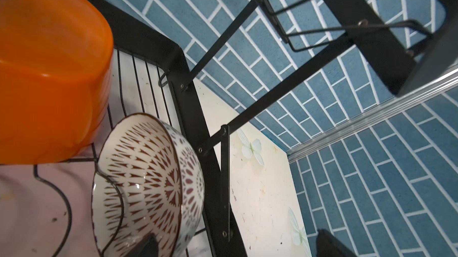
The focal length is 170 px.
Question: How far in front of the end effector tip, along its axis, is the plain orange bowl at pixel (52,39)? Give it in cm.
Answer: About 4.9 cm, forward only.

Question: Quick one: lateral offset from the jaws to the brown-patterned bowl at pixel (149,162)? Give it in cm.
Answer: Estimate: 8.5 cm to the left.

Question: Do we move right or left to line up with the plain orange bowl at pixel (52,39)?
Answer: Left, that's it.

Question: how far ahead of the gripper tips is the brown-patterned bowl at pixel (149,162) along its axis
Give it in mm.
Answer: Estimated 84 mm.

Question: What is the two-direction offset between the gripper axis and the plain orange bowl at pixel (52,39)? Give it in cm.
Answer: Shift 10.1 cm to the left and 9.3 cm up.

